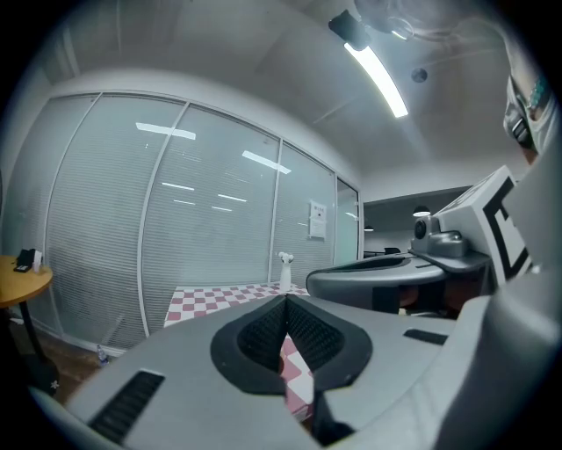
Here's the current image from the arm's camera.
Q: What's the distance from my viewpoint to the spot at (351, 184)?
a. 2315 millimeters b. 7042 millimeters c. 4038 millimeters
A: a
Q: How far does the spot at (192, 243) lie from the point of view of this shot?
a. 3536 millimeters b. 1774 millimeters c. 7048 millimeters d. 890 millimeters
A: d
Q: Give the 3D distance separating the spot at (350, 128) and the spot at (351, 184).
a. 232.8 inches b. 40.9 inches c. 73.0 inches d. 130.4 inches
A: b
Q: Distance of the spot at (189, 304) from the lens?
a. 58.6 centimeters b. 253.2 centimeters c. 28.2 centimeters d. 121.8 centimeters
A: a
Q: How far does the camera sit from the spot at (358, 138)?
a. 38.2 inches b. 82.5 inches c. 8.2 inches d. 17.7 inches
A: b
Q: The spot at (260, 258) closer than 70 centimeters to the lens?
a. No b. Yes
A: a
